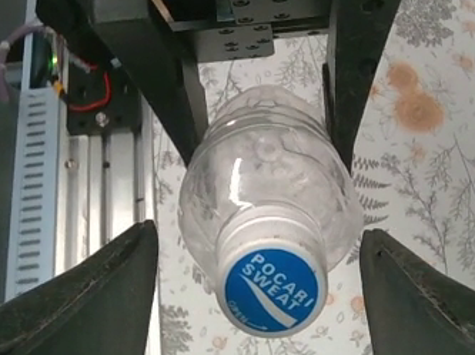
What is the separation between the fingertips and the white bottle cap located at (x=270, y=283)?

1.2cm

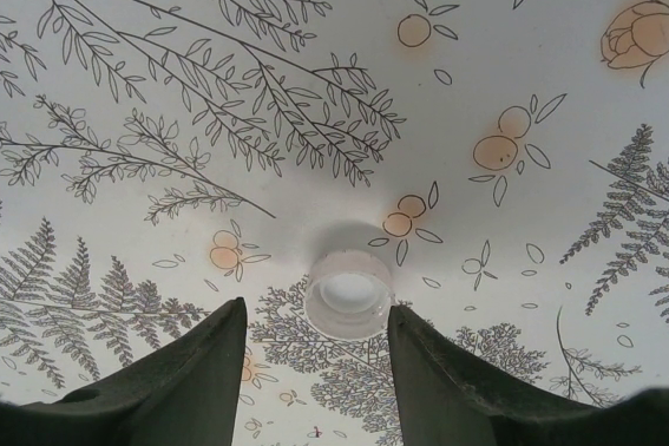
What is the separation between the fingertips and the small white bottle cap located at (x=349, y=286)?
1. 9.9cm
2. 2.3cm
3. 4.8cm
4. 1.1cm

2

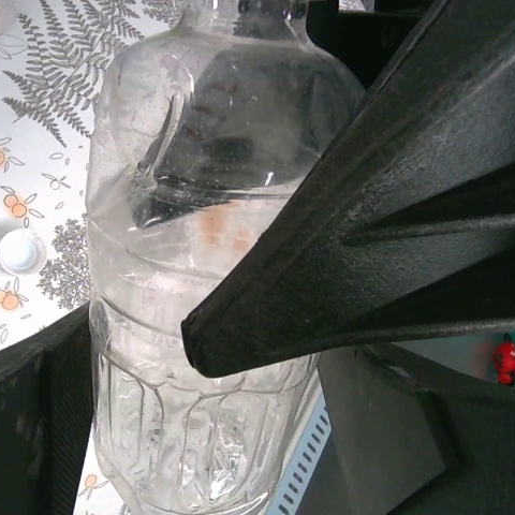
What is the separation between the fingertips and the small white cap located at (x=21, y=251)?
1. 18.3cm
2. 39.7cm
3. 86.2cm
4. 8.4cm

1

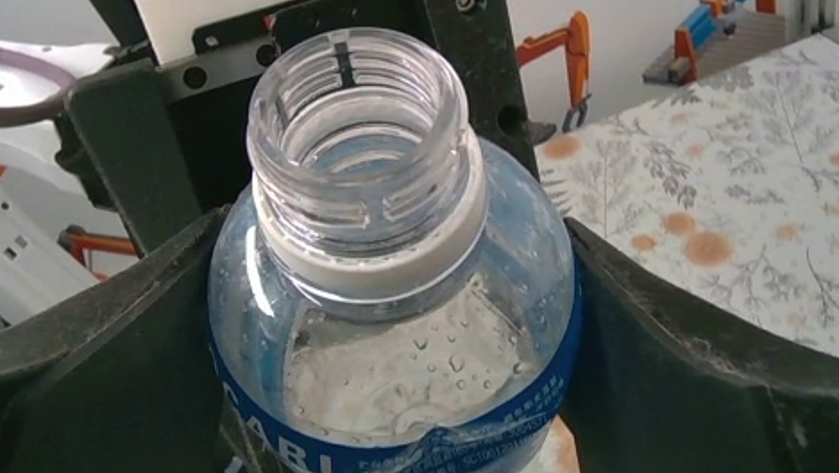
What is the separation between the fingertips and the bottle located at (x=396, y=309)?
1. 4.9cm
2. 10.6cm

1

